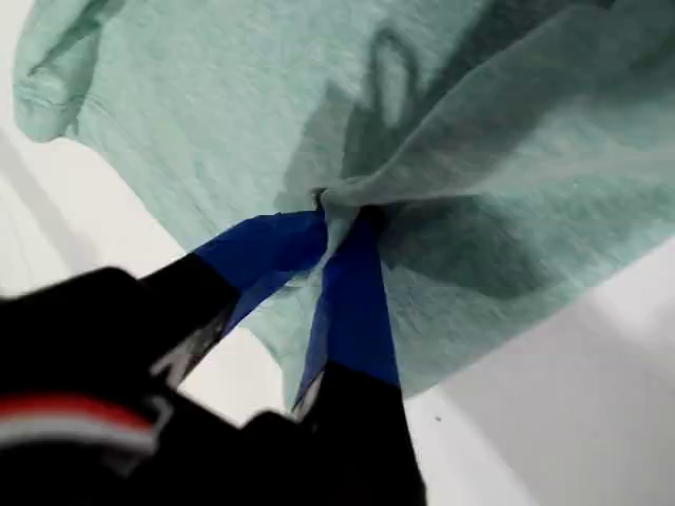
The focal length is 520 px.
**What's the camera depth reading for point (x=49, y=202)? [cm] Just the number.**
29.6

**Any idea how far point (x=30, y=216) is from point (x=670, y=397)? [cm] Just the number.**
33.4

**What's the z-distance of point (x=670, y=397) from the camera? [cm] Just the number.**
10.8

**What's the distance to point (x=445, y=473) from the camera position? [cm] Just the number.**
15.1

**Pick the nearer of point (x=672, y=451) and point (x=36, y=241).**
point (x=672, y=451)

**How far is point (x=35, y=251) from me, looking through this camera? [cm] Just the number.**
33.3

**what is distance between point (x=672, y=451) and point (x=445, y=473)
[cm] Just the number.**
6.0

